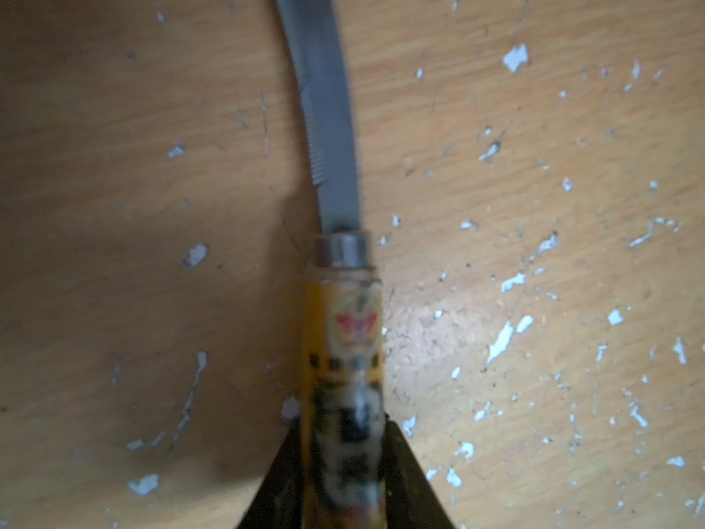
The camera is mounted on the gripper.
(1) Give the 3D distance separating the small sickle near <339, 320> and the surface at <448, 37>.
Solution: 0.077 m
(2) Give the 3D distance separating the surface at <98, 69> and the surface at <285, 453>.
Solution: 0.100 m
(3) Give the 3D distance separating the surface at <337, 102> and the surface at <28, 442>.
Solution: 0.123 m
(4) Give the 3D distance separating the surface at <567, 115> and the surface at <413, 52>.
Solution: 0.052 m
(5) What is the depth value of the small sickle near <339, 320>?
Solution: 0.069 m
(6) Find the distance between the surface at <337, 102> and the camera.
Solution: 0.076 m
(7) what is distance of the surface at <285, 453> to the camera
Solution: 0.077 m
(8) What's the depth of the surface at <28, 442> in this frame?
Solution: 0.079 m
